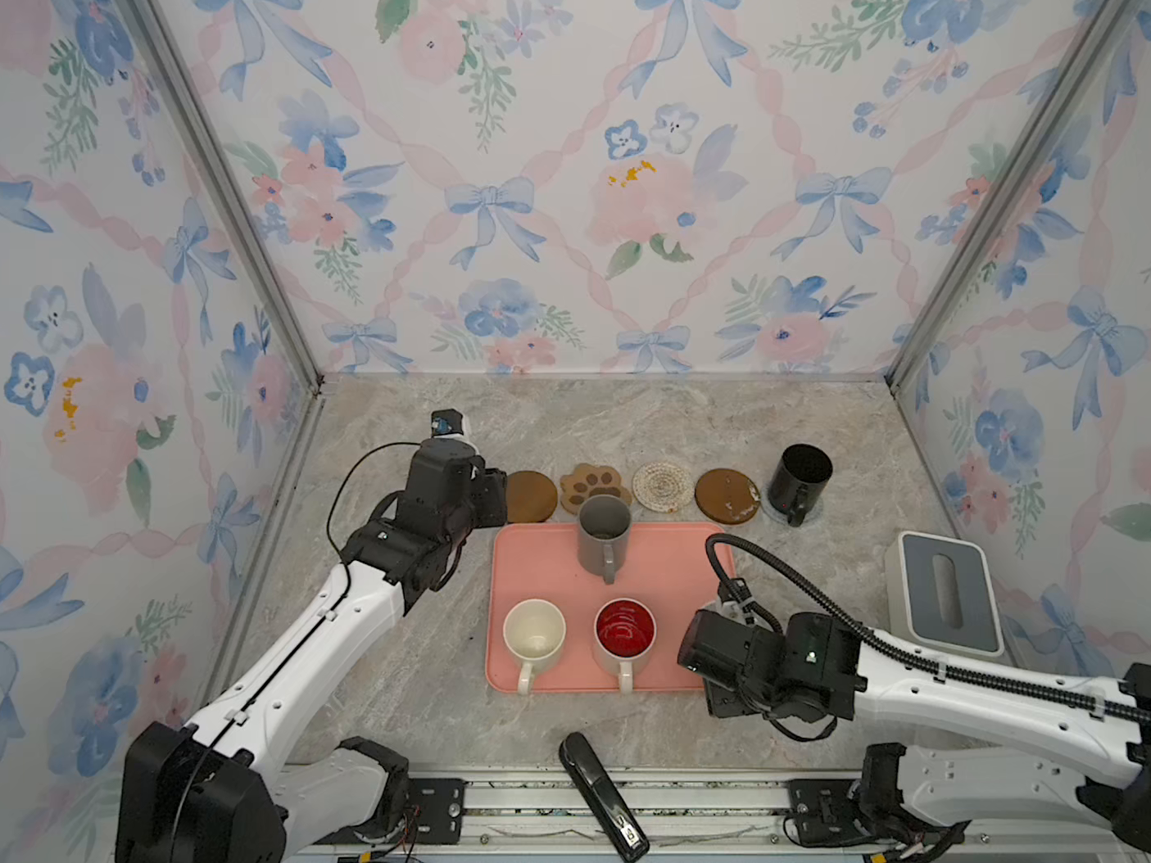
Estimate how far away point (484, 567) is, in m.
0.96
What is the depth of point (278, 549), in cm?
100.6
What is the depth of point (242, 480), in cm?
99.1
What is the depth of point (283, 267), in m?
1.07
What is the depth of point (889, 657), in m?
0.50
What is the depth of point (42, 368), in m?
0.61
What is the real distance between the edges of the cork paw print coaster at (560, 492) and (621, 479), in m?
0.11
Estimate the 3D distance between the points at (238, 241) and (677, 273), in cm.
72.9
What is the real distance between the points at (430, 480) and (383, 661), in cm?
41.2
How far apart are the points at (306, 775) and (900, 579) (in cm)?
80.9
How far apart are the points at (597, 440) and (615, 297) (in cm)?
26.6
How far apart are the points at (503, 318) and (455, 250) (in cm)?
16.2
